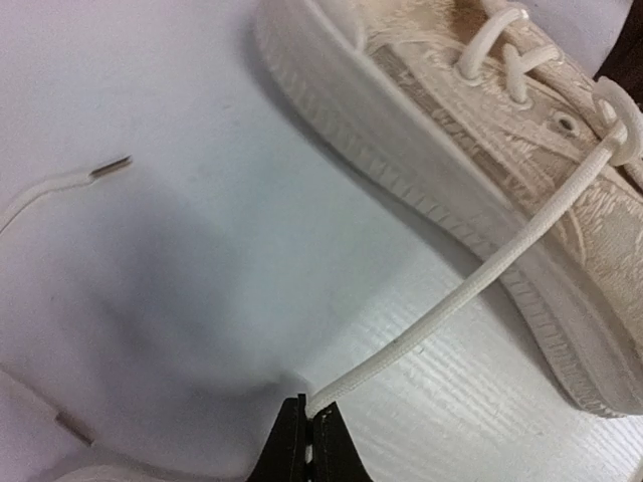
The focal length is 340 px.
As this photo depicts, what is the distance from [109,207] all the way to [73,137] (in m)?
0.04

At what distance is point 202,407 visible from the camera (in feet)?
0.33

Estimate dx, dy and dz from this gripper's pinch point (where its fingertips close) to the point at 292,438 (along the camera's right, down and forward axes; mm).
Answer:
(-5, -5, -25)

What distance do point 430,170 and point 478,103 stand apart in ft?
0.07

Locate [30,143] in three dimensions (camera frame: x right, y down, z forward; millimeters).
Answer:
(-136, -44, 121)

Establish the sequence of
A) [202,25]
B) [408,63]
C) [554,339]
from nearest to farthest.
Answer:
1. [408,63]
2. [554,339]
3. [202,25]

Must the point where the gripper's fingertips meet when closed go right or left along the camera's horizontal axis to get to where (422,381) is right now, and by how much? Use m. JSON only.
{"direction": "right", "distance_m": 0.038}

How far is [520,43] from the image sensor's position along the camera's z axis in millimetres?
82

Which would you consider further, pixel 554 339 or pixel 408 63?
pixel 554 339

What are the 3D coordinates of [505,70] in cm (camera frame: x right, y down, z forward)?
(5.3, -4.5, 7.6)

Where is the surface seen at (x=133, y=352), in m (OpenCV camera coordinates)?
(-0.063, 0.042, 0.104)

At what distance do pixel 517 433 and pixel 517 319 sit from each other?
4.7 cm

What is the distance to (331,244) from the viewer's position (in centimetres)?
11.7

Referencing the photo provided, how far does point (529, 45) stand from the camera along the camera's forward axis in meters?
0.08

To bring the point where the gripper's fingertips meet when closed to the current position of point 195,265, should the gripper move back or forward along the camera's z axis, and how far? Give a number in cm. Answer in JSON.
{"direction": "forward", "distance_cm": 1.9}

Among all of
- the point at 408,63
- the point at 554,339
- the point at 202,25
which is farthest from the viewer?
the point at 202,25

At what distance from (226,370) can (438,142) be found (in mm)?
95

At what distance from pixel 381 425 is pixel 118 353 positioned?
0.10 metres

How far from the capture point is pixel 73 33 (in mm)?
138

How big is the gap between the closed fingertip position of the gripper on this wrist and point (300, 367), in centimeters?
1.6

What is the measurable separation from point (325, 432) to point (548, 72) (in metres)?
0.12

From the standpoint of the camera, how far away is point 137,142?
12.3 centimetres

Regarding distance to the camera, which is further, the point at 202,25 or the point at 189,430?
the point at 202,25

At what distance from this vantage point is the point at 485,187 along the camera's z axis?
3.12 inches

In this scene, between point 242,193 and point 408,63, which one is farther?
point 242,193

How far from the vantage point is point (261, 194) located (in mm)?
120

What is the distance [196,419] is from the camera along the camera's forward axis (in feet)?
0.33
